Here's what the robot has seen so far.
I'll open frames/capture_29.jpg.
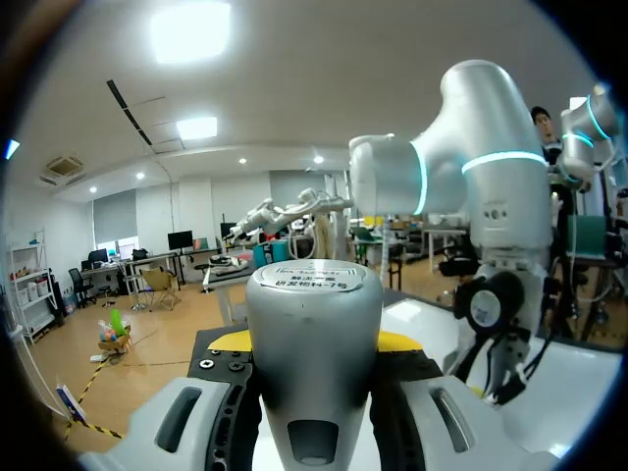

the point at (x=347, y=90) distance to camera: 2.10 m
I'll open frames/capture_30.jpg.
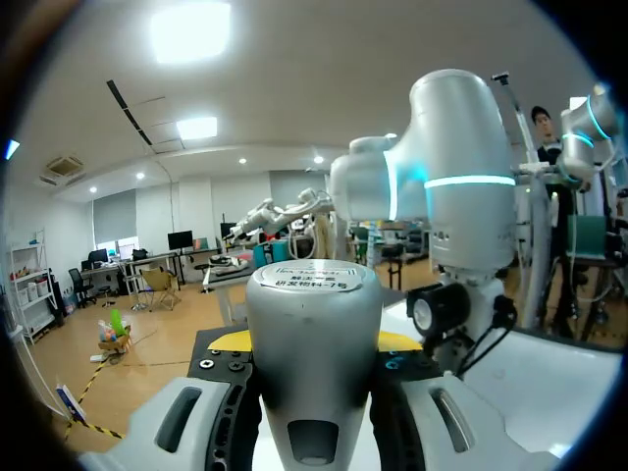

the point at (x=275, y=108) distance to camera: 2.38 m
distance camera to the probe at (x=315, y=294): 0.06 m
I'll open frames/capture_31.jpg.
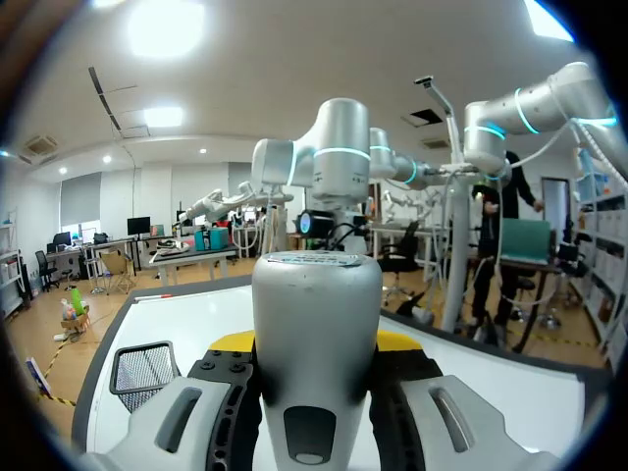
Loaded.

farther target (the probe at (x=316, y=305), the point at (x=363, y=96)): The point at (x=363, y=96)
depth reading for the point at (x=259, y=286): 0.07 m
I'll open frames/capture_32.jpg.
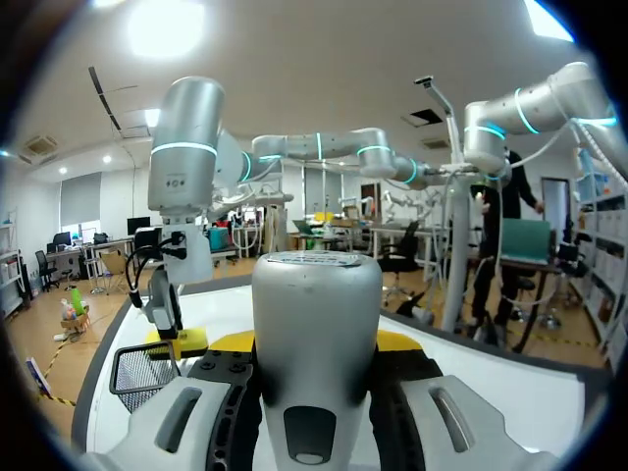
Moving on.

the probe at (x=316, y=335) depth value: 0.07 m
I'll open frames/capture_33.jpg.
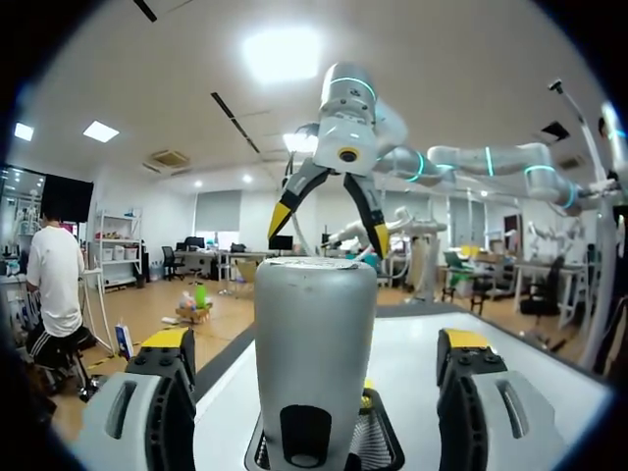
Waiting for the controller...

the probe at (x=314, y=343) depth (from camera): 0.06 m
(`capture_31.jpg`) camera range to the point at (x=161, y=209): 3.77 m
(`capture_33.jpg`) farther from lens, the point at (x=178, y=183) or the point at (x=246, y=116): The point at (x=178, y=183)
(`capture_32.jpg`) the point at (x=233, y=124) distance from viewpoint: 2.96 m
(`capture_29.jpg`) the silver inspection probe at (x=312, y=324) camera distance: 0.06 m
